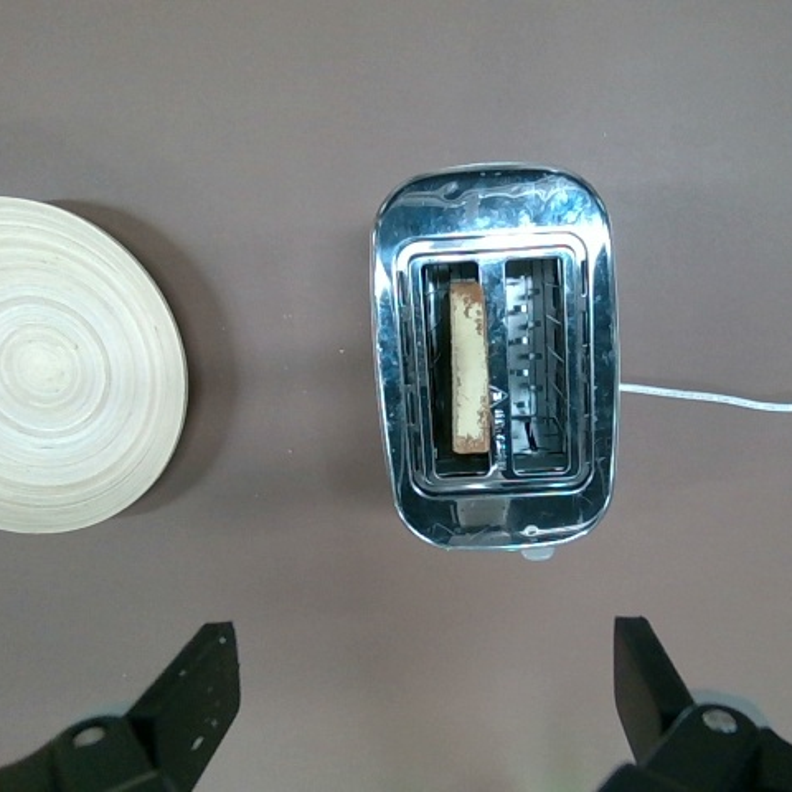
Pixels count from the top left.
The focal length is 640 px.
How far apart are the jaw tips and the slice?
0.232 m.
